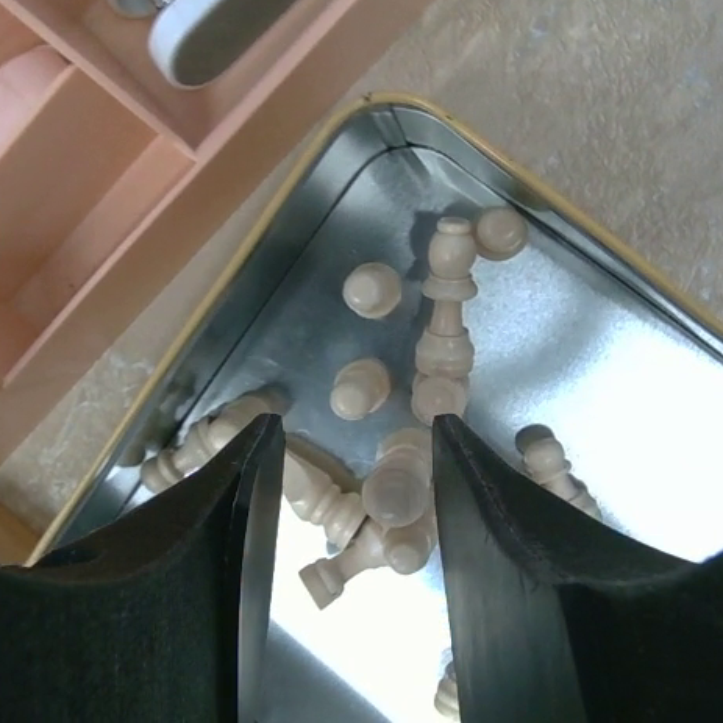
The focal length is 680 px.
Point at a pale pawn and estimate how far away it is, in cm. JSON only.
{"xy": [363, 386], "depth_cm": 19.2}
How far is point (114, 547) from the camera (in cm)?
7.6
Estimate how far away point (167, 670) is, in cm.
6.1
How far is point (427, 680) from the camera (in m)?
0.213
